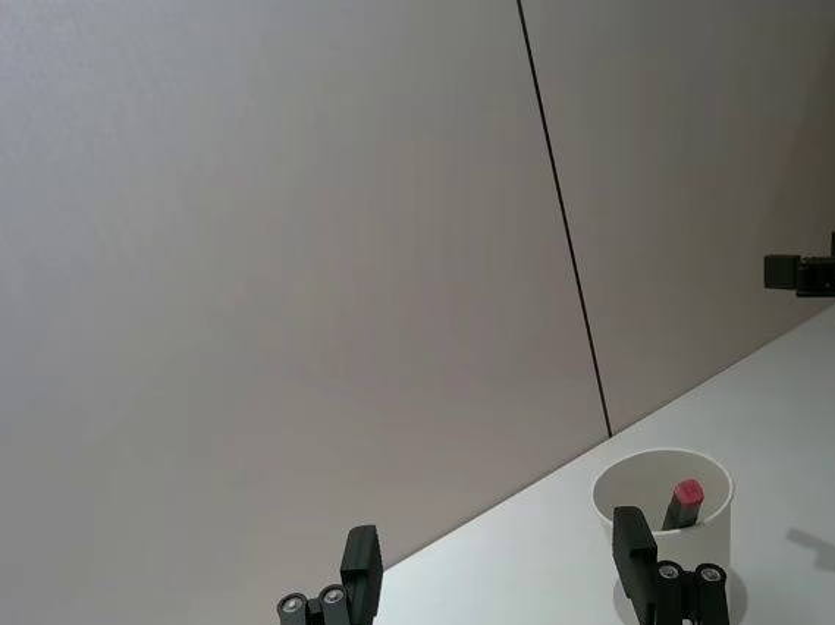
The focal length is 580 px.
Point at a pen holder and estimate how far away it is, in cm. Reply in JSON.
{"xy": [646, 473], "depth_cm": 38.7}
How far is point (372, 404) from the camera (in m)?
0.494
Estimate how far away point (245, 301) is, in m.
0.430
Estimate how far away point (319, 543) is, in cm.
49.2
